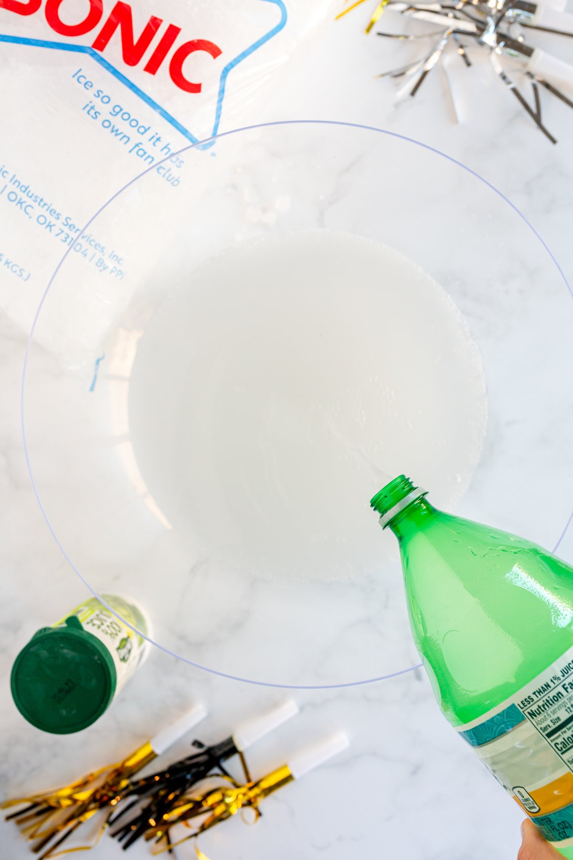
what is distance of the white liquid in bowl to the camera
A) 999 millimetres
B) 2498 millimetres
C) 1580 millimetres
D) 632 millimetres
=> D
Give your best guess for how wide the white liquid in bowl is.
A) 384 millimetres
B) 619 millimetres
C) 147 millimetres
D) 238 millimetres
=> D
I'd like to know the distance between the green bottle cap at 64,679 and the white liquid in bowl at 302,401.
A) 26 millimetres
B) 116 millimetres
C) 54 millimetres
D) 246 millimetres
=> D
Determine the physical width of the party blower at 235,797.
A) 38 millimetres
B) 6 millimetres
C) 11 millimetres
D) 20 millimetres
=> A
If you measured straight from the party blower at 235,797 to the bottle neck at 412,519 with a ruler, what would you get?
A) 87 millimetres
B) 163 millimetres
C) 304 millimetres
=> C
Planning a pinch grasp: is the green bottle cap at 64,679 narrower than the 40 millimetres finger gap?
A) No
B) Yes
=> A
Please tell me whether the bottle neck or the party blower at 235,797 is farther from the camera.
A) the party blower
B) the bottle neck
=> A
